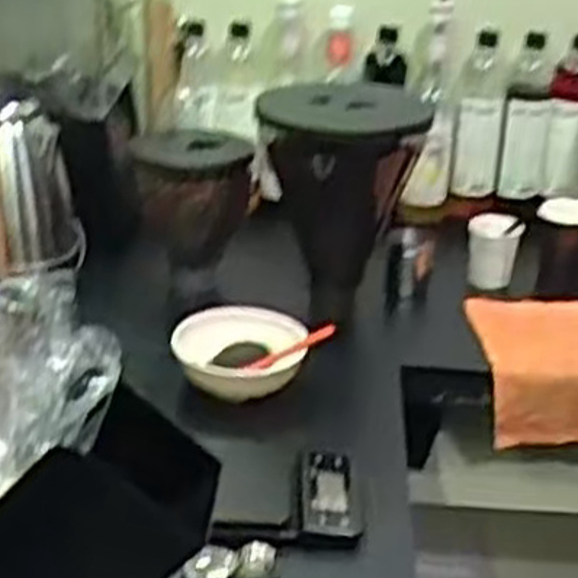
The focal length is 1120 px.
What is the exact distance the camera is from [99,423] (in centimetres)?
79.0

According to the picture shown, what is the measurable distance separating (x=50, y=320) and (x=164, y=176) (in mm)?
556

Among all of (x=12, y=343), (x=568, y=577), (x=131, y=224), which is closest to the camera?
(x=12, y=343)

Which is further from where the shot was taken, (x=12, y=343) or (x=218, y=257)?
(x=218, y=257)

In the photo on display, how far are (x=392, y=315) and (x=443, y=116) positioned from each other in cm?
31.0

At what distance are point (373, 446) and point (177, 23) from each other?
2.004 feet

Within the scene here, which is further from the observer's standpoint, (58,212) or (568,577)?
(568,577)

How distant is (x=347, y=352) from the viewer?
1462 mm

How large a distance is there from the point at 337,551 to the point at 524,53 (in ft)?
3.094

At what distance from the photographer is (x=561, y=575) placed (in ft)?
7.042

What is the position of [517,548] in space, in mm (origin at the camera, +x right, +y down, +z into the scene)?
(431, 488, 2092)

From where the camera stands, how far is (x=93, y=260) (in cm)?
148.9

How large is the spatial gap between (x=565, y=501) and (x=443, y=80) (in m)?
0.627

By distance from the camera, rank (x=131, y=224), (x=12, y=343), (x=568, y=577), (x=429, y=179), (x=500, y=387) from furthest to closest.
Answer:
(x=568, y=577) → (x=429, y=179) → (x=131, y=224) → (x=500, y=387) → (x=12, y=343)

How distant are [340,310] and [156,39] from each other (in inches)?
16.88

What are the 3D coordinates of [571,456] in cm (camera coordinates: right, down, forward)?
(37.2, 22.1, 147.4)

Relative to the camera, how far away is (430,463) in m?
1.505

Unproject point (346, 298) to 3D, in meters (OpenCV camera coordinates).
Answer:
(0.074, 0.012, 1.443)

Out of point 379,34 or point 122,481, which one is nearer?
point 122,481

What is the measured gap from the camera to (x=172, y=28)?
146.3 cm

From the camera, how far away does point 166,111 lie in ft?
5.244

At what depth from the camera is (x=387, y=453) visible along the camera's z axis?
1491mm

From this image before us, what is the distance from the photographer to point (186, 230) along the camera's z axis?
133.9cm
